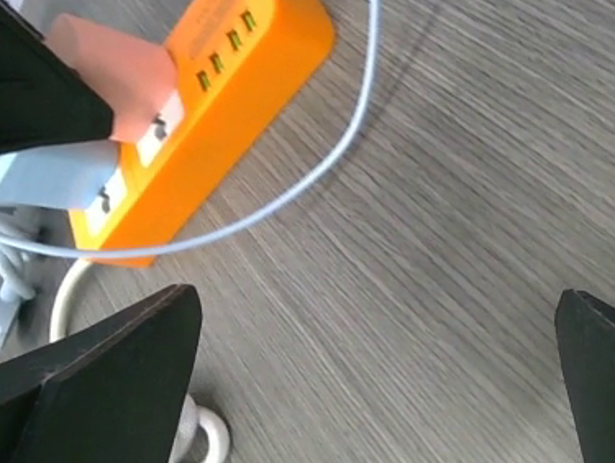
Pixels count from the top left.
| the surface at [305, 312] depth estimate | 24.5 cm |
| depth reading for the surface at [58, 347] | 10.8 cm |
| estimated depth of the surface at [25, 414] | 8.4 cm |
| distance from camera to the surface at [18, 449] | 8.2 cm |
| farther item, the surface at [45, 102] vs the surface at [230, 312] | The surface at [230, 312] |
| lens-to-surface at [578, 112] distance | 17.4 cm |
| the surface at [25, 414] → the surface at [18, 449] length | 0.4 cm |
